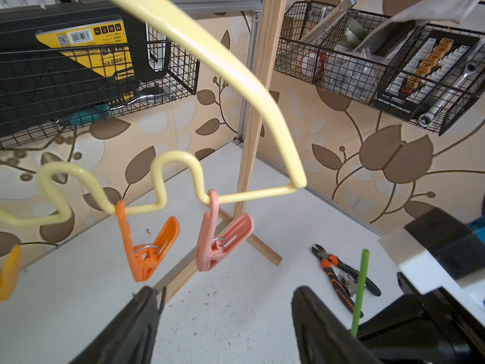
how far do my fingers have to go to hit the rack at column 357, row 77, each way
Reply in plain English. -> 24.0 cm to the right, 7.9 cm up and 34.9 cm forward in the hand's frame.
